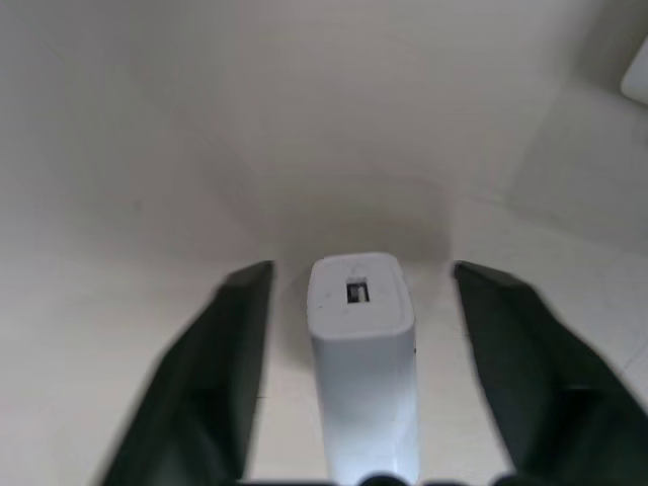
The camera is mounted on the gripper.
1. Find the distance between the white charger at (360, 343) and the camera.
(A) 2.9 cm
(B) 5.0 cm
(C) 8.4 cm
C
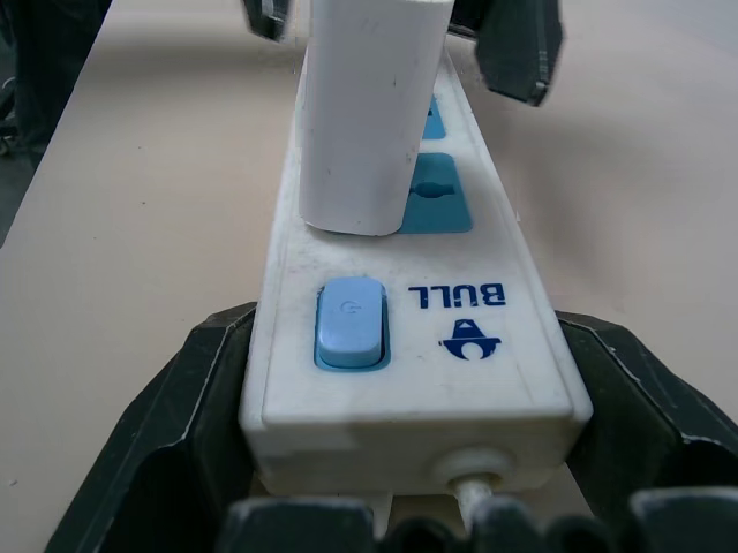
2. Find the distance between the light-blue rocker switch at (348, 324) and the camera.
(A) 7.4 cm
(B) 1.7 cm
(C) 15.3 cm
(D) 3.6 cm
A
